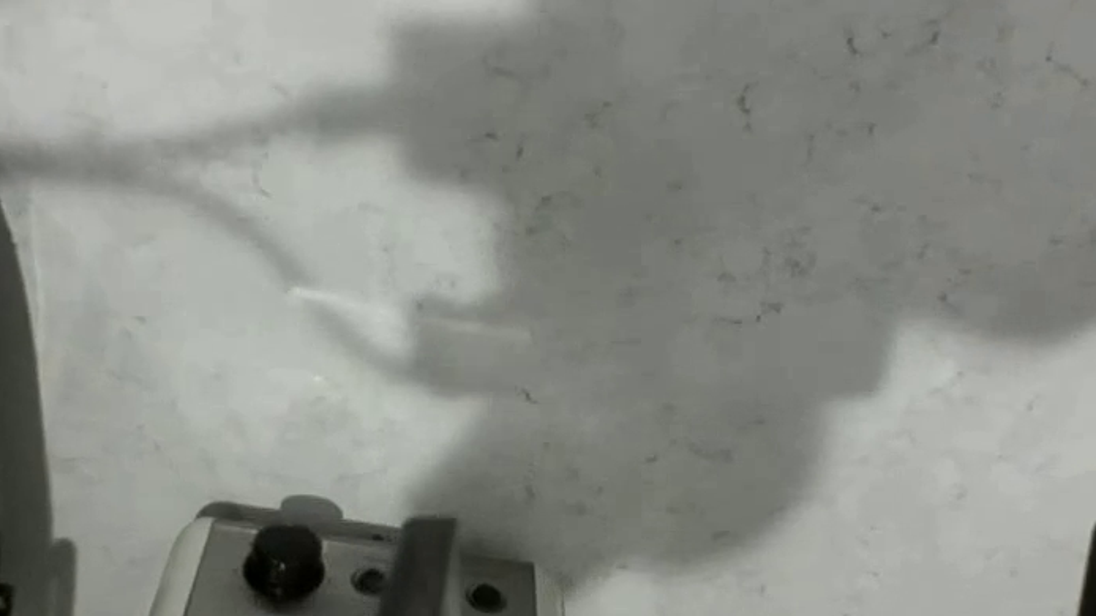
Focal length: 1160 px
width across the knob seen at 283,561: 2.8 cm.
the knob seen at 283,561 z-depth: 42.0 cm.
